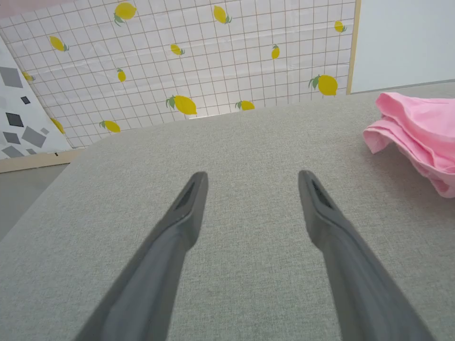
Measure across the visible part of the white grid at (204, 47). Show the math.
Real size: about 123.0 cm
Edges: (33, 82), (353, 18)
Size in the image = sqrt((353 - 33)^2 + (82 - 18)^2) = 326 px
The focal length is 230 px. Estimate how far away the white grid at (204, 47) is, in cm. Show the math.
Depth = focal length * real size / size in the image = 230 * 123.0 / 326 = 86.8 cm
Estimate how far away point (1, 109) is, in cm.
93.4
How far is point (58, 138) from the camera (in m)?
1.035
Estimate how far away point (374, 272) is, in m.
0.063
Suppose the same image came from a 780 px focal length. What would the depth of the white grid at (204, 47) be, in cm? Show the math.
Depth = focal length * real size / size in the image = 780 * 123.0 / 326 = 294.3 cm
